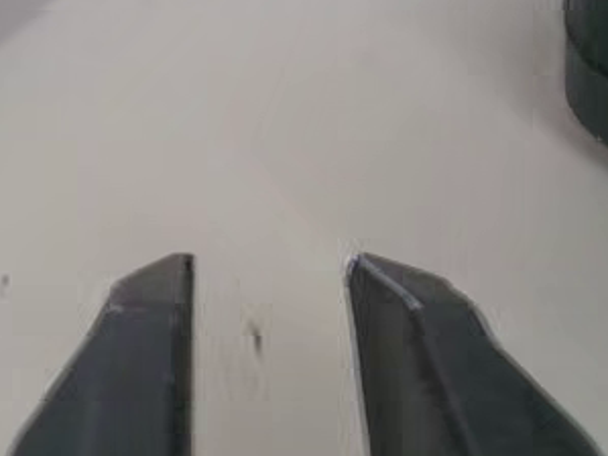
<question>camera to pixel (159, 393) distance pls
1) 6.4 centimeters 2) 12.5 centimeters 3) 3.3 centimeters</question>
<answer>1</answer>
<question>how far away is pixel (466, 440) from the camera in this shot
1) 24.7 centimeters 2) 12.6 centimeters 3) 48.4 centimeters 4) 6.4 centimeters</question>
<answer>4</answer>
<question>is the camera less than 9.6 centimeters away from pixel (606, 96)
1) No 2) Yes</question>
<answer>1</answer>
<question>Can you tell how far pixel (167, 389) is from the camera?
1) 10.8 centimeters 2) 3.9 centimeters 3) 2.3 centimeters 4) 6.5 centimeters</question>
<answer>4</answer>
<question>In this picture, how far from the camera is pixel (450, 338)?
1) 4.6 centimeters 2) 12.0 centimeters 3) 7.4 centimeters</question>
<answer>3</answer>
<question>Work out how far pixel (493, 349) is from the camera's viewpoint.
1) 1.3 centimeters 2) 4.1 centimeters 3) 2.3 centimeters 4) 7.4 centimeters</question>
<answer>4</answer>
<question>How far off is pixel (127, 286) from whoever took this picture?
1) 8.3 centimeters 2) 5.4 centimeters 3) 3.6 centimeters 4) 2.3 centimeters</question>
<answer>1</answer>
